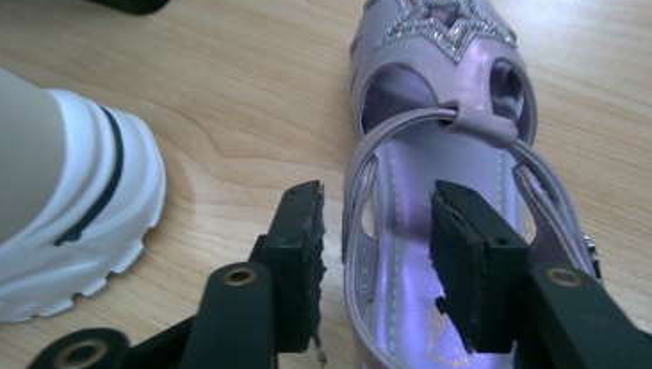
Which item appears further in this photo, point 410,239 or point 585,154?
point 585,154

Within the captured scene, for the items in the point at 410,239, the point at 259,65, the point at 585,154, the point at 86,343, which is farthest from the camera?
the point at 259,65

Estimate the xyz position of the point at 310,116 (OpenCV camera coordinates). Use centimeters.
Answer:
(-0.7, -3.1, 18.1)

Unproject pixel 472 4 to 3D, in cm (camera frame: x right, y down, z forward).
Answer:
(5.1, -6.2, 13.1)

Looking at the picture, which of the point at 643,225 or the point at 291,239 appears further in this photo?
the point at 643,225

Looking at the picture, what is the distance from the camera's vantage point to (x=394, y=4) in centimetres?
14.2

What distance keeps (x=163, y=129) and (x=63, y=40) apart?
0.324 ft

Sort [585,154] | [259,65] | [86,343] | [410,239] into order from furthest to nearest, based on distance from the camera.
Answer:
[259,65]
[585,154]
[410,239]
[86,343]

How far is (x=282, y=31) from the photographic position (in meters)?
0.21

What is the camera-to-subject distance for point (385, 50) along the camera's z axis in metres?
0.13

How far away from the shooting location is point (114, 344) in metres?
0.06

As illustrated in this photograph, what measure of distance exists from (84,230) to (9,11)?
0.645 ft

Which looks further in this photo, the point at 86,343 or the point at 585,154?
the point at 585,154

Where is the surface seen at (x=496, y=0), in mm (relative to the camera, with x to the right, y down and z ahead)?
(91, -98, 203)

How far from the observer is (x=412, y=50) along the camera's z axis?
0.13m

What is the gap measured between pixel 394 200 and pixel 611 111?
0.11m

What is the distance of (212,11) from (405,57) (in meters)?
0.14

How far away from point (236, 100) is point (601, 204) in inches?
6.51

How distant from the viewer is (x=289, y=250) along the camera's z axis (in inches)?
2.88

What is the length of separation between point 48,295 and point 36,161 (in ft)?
0.17

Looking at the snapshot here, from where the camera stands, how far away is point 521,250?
70 mm

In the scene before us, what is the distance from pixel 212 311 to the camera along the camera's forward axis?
0.202 feet

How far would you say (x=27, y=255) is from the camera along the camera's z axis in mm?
128
